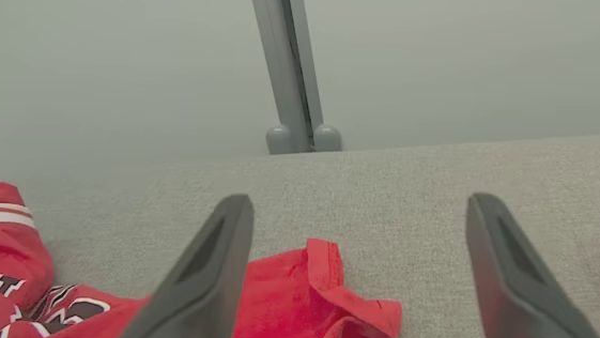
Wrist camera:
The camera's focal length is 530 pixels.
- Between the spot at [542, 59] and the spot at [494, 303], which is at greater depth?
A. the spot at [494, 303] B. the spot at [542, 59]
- B. the spot at [542, 59]
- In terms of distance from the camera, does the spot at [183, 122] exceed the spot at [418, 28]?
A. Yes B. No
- A. Yes
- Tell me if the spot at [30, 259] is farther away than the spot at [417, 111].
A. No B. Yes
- A. No
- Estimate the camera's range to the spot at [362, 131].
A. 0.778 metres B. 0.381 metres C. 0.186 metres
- A. 0.778 metres
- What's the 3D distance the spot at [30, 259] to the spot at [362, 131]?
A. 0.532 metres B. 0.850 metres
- A. 0.532 metres
